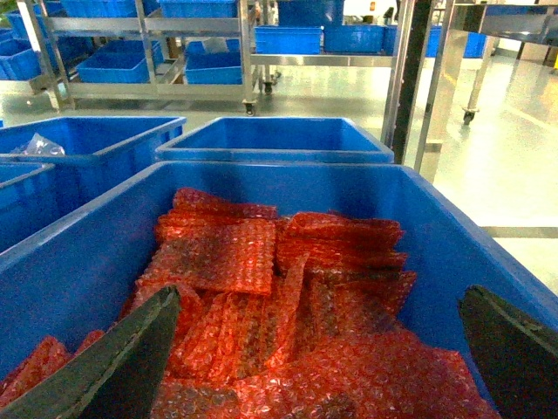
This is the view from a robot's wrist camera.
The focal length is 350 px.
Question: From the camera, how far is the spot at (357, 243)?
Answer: I'd estimate 406 mm.

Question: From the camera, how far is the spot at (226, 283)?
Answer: I'd estimate 332 mm.

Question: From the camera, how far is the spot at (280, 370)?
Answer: I'd estimate 237 mm.

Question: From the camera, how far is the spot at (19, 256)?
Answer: I'd estimate 234 mm.

